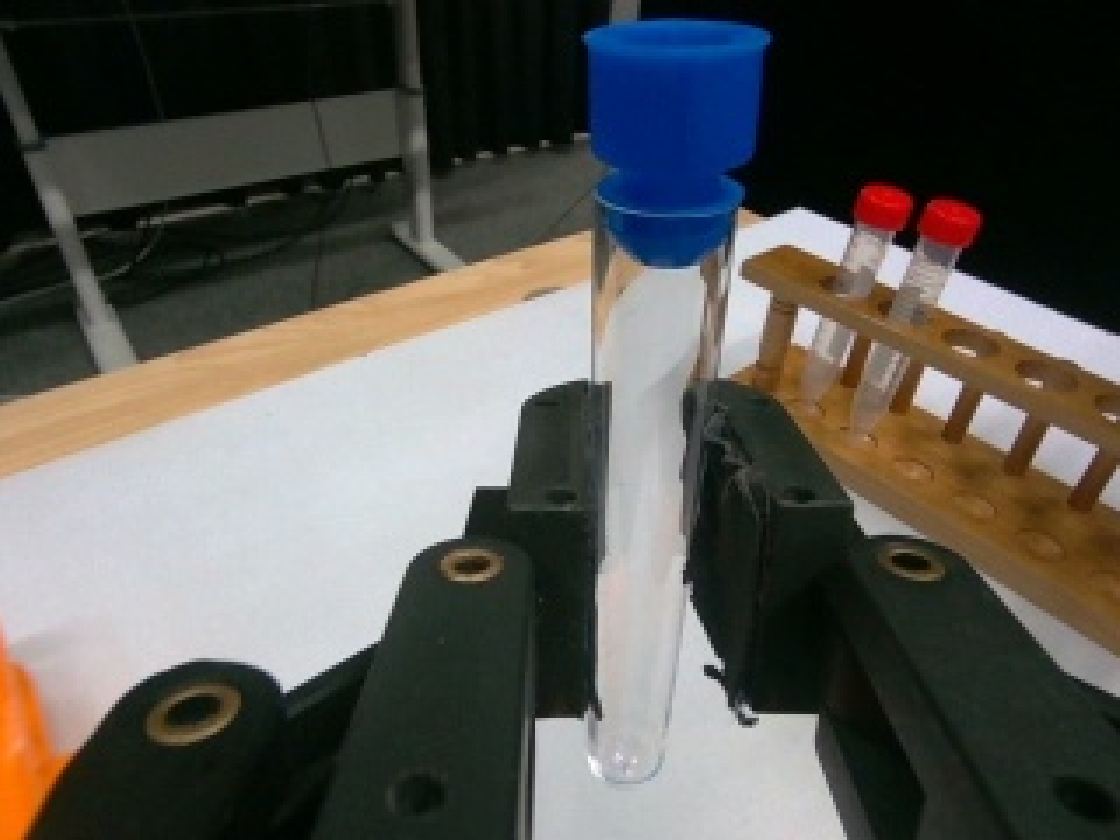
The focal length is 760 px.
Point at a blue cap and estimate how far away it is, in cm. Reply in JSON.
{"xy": [673, 68], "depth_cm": 5.4}
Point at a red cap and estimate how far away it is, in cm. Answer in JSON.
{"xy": [953, 218], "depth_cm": 29.4}
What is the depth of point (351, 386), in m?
0.410
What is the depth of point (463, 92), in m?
2.276
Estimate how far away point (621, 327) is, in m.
0.069
